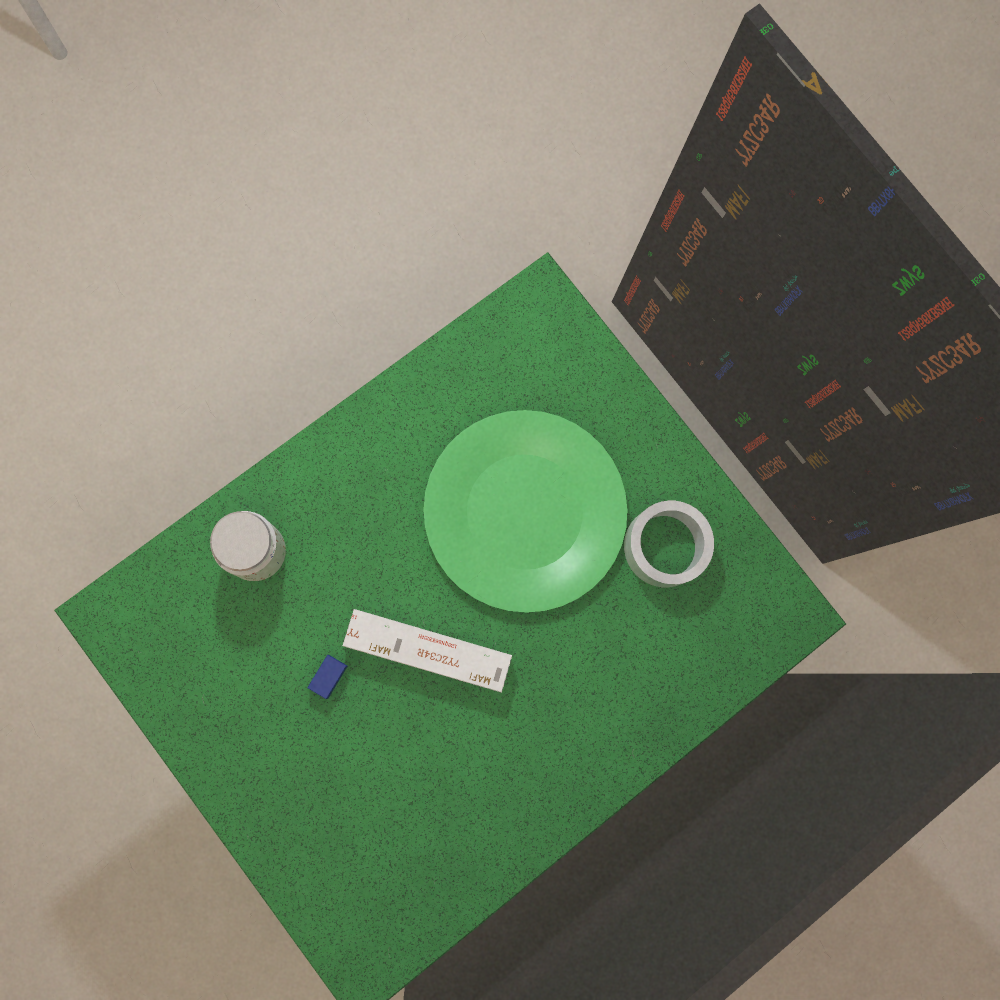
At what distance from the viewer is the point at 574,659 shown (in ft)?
4.391

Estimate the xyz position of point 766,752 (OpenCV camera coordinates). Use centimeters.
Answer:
(34.4, 32.6, 144.9)

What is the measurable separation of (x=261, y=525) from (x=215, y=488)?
0.776 metres

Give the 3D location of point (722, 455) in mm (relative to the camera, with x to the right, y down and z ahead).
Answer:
(404, -81, 2035)

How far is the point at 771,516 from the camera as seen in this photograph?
2022 millimetres

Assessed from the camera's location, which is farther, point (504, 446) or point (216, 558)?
point (504, 446)

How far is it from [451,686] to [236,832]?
0.296m

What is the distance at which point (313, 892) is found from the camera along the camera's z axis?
50.46 inches

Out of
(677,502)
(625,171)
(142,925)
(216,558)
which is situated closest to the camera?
(216,558)

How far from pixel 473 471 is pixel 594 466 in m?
0.147

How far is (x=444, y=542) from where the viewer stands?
1.337 metres

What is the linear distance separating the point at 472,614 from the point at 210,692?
12.57 inches

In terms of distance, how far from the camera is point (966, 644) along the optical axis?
200.5 centimetres

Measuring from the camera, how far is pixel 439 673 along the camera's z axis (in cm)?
129.0

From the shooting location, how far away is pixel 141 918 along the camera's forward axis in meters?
1.860

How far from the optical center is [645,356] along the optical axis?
2.056 m

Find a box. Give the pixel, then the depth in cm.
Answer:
(427, 650), 129.4 cm

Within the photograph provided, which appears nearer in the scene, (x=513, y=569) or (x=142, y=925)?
(x=513, y=569)
